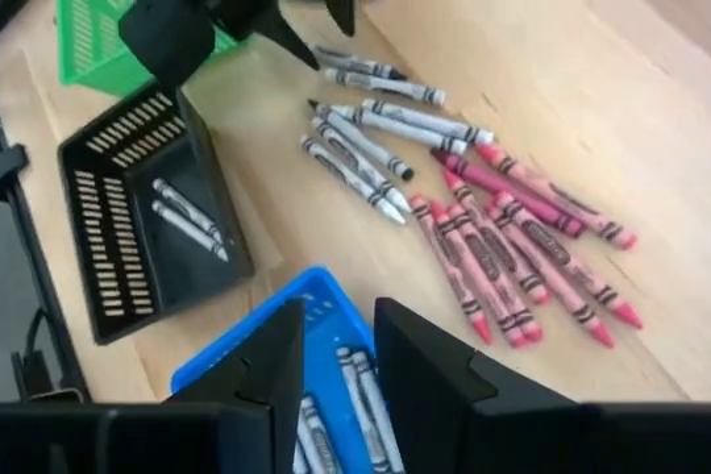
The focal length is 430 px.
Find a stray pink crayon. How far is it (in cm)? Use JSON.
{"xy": [499, 159], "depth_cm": 23.8}
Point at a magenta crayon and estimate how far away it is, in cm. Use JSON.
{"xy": [447, 261], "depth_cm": 24.0}
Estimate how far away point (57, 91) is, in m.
0.410
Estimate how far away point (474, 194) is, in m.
0.244
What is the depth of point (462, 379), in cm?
6.4
